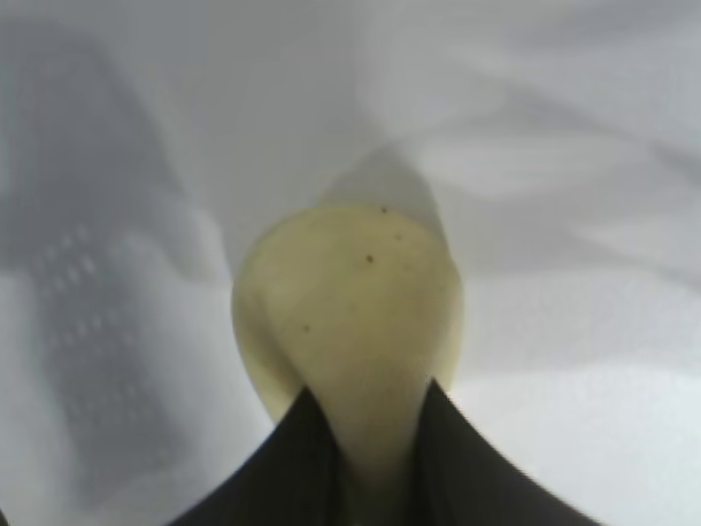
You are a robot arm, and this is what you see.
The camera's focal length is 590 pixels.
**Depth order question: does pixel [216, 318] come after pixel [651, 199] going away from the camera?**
yes

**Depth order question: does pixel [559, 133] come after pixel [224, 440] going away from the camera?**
no

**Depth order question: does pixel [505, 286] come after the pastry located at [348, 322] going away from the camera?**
yes

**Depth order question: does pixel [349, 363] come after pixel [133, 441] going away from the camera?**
no

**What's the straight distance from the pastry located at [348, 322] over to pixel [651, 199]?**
2.6 inches

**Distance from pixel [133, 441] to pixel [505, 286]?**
4.8 inches

